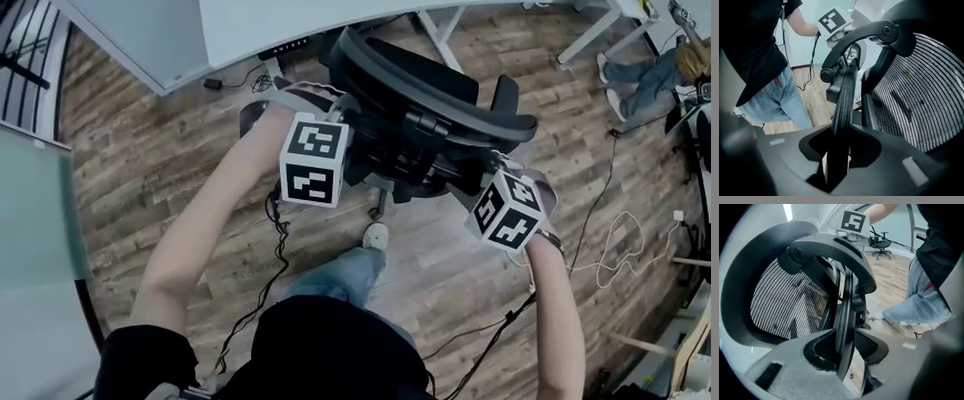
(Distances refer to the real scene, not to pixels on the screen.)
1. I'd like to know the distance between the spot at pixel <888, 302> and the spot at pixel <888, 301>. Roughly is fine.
40 mm
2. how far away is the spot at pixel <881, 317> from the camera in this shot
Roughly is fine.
839 mm
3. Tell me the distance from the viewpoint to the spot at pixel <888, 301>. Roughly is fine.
887 mm
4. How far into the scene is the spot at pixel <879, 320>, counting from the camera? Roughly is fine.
838 mm
